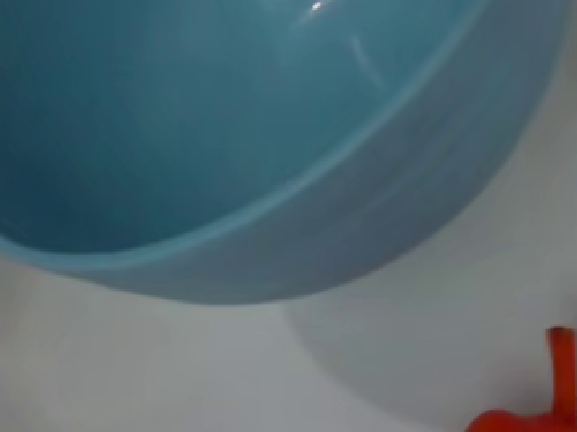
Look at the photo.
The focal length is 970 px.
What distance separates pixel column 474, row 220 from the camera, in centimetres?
26.0 cm

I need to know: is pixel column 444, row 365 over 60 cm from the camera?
No

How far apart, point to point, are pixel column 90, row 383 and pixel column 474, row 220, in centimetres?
12.0 cm

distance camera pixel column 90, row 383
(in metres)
0.287 m

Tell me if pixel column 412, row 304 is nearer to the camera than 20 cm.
No

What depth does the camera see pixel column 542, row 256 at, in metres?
0.247 m

